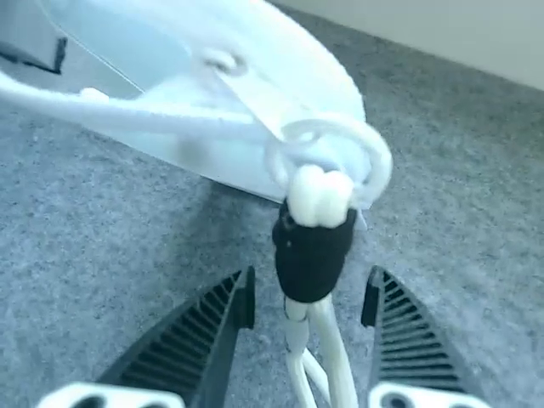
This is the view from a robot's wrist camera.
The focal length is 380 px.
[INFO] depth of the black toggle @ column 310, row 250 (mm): 106
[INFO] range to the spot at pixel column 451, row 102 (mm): 353
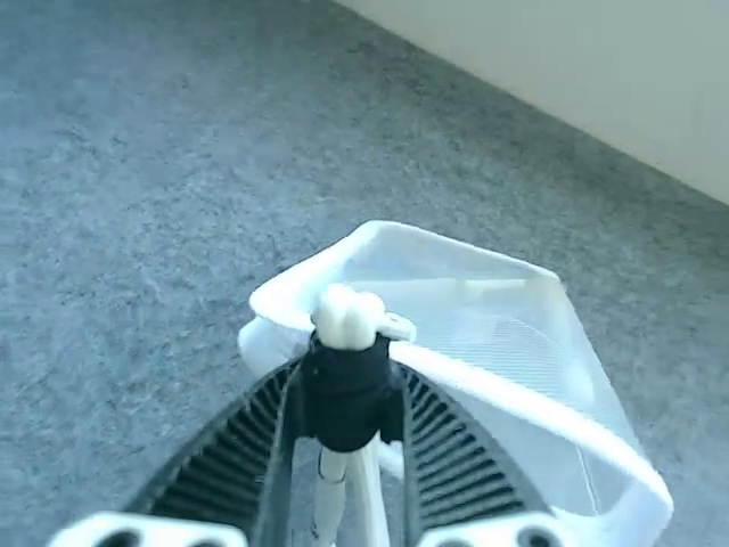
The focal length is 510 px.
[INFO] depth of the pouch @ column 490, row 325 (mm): 291
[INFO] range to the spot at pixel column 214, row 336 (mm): 270
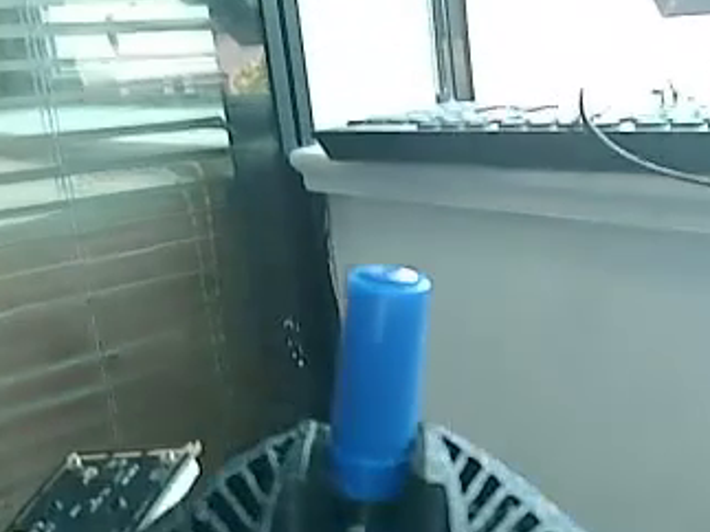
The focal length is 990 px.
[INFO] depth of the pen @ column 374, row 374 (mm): 124
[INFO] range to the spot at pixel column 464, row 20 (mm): 885
